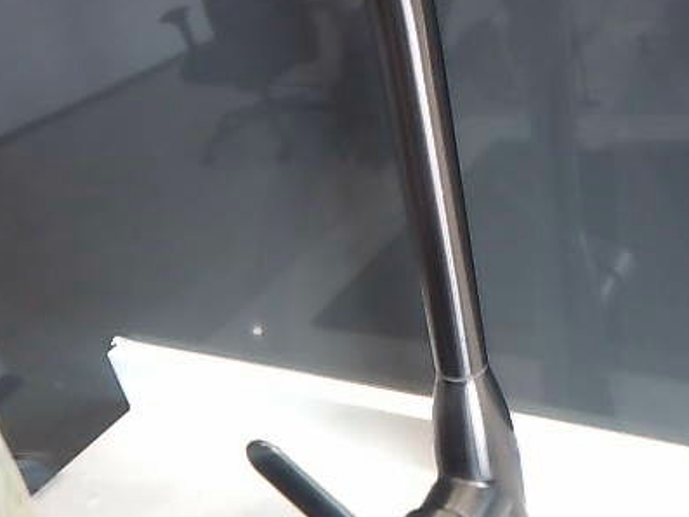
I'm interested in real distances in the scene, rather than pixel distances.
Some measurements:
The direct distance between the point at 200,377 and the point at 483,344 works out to 11.1 inches.
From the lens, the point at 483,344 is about 13.6 inches away.
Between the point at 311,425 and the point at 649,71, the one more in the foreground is the point at 649,71.
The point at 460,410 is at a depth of 13.8 inches.
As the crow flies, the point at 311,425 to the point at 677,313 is 10.1 inches.
